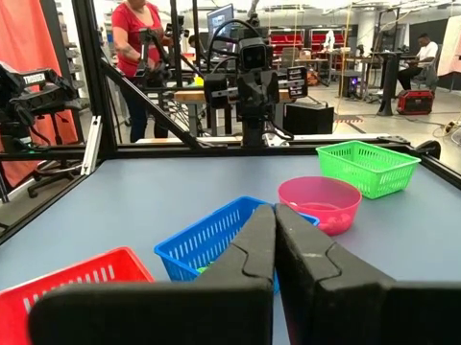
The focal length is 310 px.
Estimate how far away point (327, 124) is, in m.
2.375
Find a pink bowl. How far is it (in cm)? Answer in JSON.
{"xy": [321, 196], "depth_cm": 50.3}
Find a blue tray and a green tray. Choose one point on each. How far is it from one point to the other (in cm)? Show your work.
Blue tray: pixel (195, 247), depth ≈ 35.1 cm
Green tray: pixel (380, 173), depth ≈ 49.3 cm
Difference across the image ≈ 28.5 cm
Depth difference = 49.3 − 35.1 = 14.2 cm
Distance = √(difference across the image² + depth difference²) = √(28.5² + 14.2²) = 31.8 cm
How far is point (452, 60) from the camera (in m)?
3.564
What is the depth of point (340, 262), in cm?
6.6
